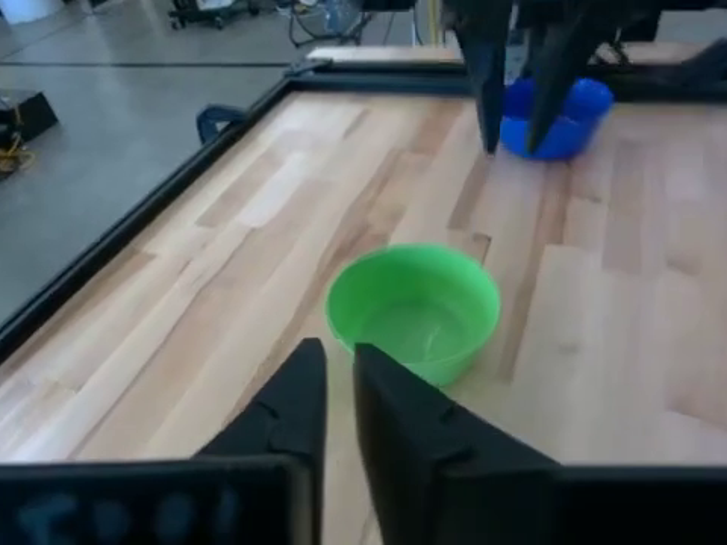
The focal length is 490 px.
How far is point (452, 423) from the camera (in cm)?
6.9
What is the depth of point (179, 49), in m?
4.01
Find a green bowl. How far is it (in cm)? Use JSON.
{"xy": [417, 315], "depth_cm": 38.8}
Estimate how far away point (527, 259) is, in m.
0.41
